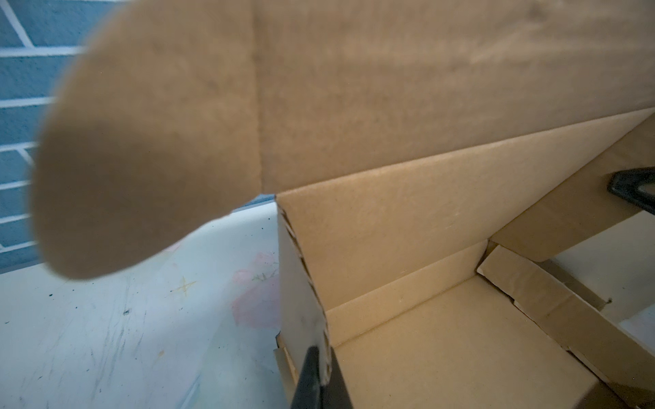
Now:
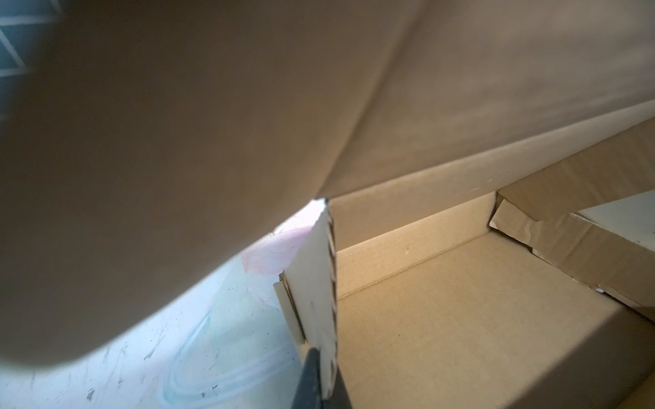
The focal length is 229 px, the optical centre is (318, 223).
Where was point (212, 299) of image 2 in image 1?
[201, 360]
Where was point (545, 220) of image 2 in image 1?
[529, 271]
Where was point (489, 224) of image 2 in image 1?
[477, 270]
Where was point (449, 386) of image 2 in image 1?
out of view
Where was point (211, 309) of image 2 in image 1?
[201, 373]
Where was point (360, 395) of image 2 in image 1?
out of view
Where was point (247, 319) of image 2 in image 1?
[240, 384]
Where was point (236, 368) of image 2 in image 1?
out of view
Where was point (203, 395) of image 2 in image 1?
out of view
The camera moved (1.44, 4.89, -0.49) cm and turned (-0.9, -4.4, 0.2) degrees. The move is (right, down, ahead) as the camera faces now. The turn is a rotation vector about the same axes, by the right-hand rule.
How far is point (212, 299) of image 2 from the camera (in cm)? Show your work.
Same point in image 1: (201, 360)
Lens distortion: small, but non-square pixels can throw off triangulation
Estimated depth ≈ 24.3 cm
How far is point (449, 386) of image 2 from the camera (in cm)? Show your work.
Same point in image 1: out of view, so can't triangulate
Estimated depth ≈ 16.9 cm
